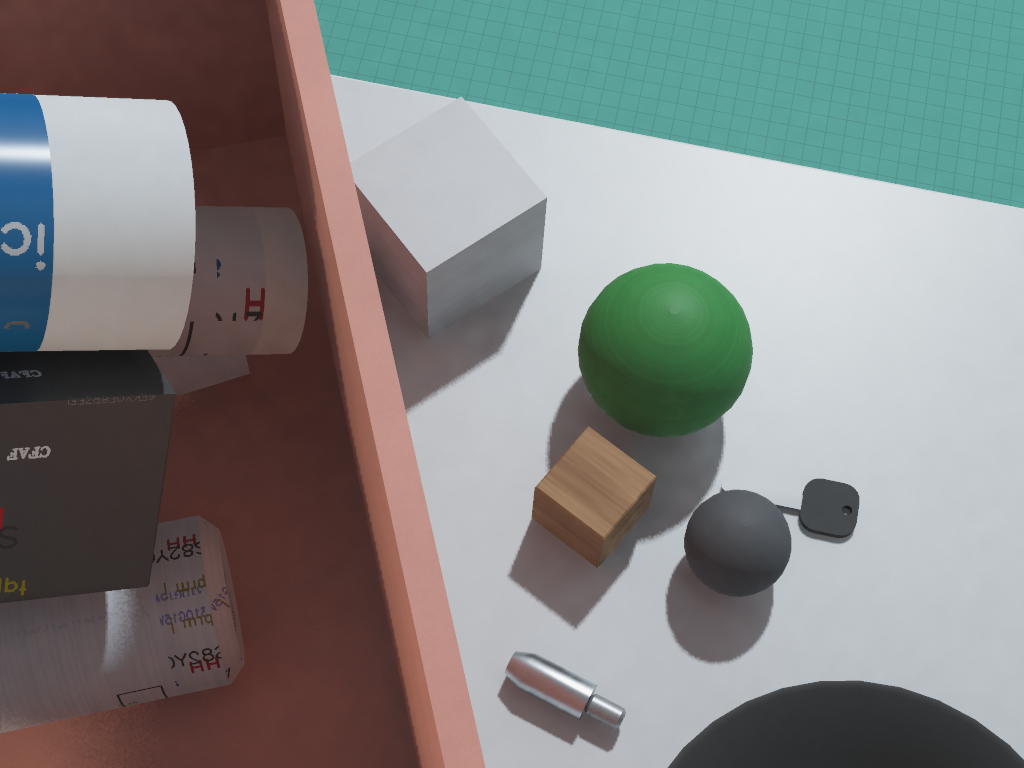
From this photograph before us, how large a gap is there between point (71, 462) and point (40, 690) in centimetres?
10.9

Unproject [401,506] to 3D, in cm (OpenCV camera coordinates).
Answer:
(-2.8, 3.1, 46.8)

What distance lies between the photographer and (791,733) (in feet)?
2.149

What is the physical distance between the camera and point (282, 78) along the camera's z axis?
0.668m

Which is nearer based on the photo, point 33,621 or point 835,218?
point 33,621

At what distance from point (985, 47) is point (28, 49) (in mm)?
1128

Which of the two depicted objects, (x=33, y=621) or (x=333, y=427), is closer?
(x=33, y=621)

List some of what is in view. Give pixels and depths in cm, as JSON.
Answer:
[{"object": "key", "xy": [815, 505], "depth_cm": 70.4}, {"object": "ball", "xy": [737, 543], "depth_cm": 65.9}]

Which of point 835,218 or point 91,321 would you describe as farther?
point 835,218

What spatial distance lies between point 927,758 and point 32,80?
41.9 centimetres

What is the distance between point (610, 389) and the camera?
2.221 feet

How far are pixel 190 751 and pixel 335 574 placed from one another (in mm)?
84

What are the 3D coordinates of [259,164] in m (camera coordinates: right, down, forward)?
(-0.106, -0.092, 0.763)

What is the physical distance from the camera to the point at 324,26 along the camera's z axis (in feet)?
5.277

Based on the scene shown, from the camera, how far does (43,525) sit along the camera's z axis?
21.86 inches

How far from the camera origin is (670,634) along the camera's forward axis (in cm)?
68.4

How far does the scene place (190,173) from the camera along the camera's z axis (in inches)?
20.64

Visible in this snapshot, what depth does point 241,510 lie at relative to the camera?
27.45 inches
